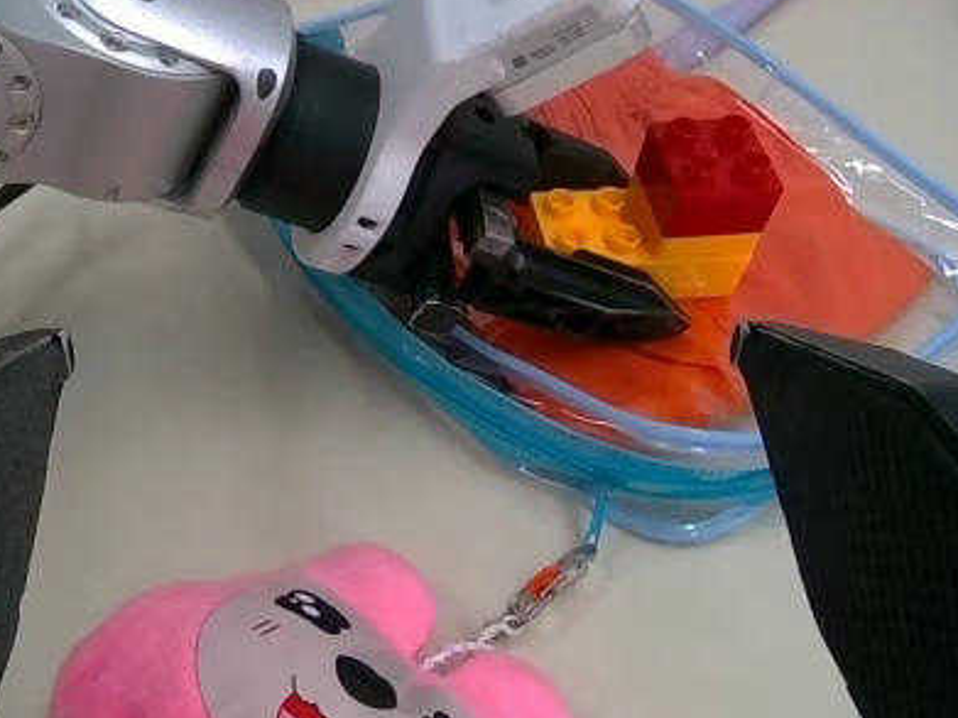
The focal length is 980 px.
What gripper opening do I need for the red block? Use millimeters. Roughly is fine. Answer in JSON. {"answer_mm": 41}
Compute the depth of the orange cloth in camera coordinates. Use millimeters. Roughly is fine. Answer in JSON. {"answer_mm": 337}
How far is the red block from where the picture was taken? Use millimeters. Roughly is fine. Answer in JSON. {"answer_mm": 295}
